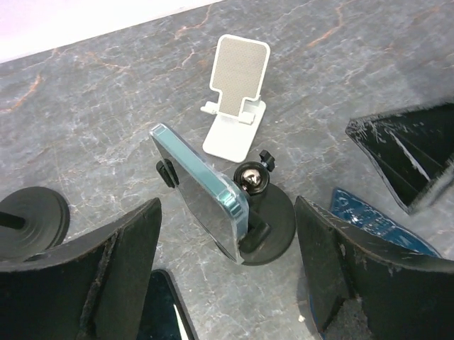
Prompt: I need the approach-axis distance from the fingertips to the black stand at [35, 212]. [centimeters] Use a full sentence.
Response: Ignoring sideways offset, the black stand at [35, 212] is ahead of the fingertips along the gripper's axis by 11.6 centimeters.

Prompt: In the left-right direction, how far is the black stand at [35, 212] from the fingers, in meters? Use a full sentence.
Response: Measured left/right from the fingertips, the black stand at [35, 212] sits 0.265 meters left.

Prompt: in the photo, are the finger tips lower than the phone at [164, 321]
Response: No.

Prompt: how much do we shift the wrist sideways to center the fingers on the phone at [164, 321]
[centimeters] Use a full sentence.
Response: Measured left/right from the fingertips, the phone at [164, 321] sits 7.5 centimeters left.

